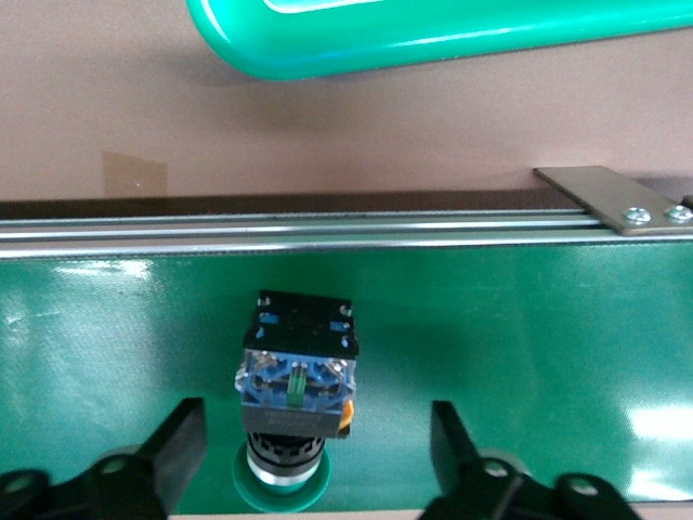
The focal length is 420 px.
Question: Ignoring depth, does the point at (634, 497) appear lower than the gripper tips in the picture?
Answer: Yes.

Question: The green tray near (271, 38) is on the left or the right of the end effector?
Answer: The green tray near (271, 38)? left.

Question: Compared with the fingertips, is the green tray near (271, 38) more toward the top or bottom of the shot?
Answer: The green tray near (271, 38) is closer to the top edge than the fingertips.

